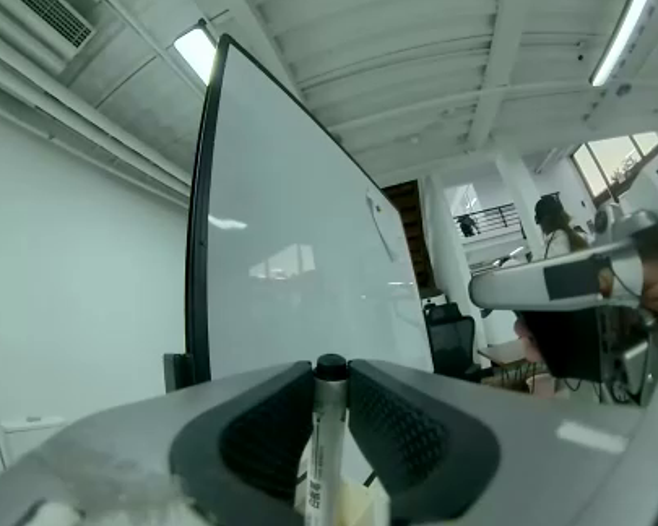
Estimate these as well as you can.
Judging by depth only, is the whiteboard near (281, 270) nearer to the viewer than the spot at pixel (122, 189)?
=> Yes.
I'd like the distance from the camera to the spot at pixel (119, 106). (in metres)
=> It's roughly 1.305 metres from the lens.
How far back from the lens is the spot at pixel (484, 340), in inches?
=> 85.8 inches.
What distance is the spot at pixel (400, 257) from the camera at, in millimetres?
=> Estimated at 1069 millimetres.
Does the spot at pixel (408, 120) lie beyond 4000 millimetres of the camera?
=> No.
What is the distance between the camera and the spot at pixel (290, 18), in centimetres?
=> About 103.3 centimetres.
